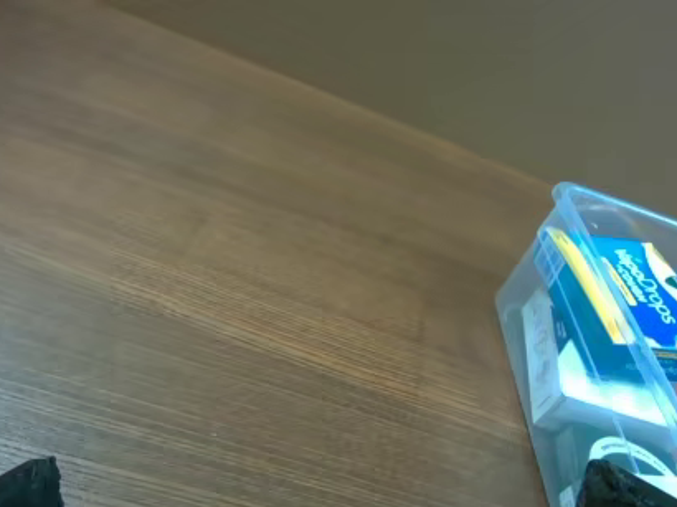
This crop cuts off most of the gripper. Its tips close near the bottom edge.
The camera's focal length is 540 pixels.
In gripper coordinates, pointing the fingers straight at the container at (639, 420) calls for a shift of 6 inches right and 4 inches down.
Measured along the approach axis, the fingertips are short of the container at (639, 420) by 6 inches.
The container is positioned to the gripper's right.
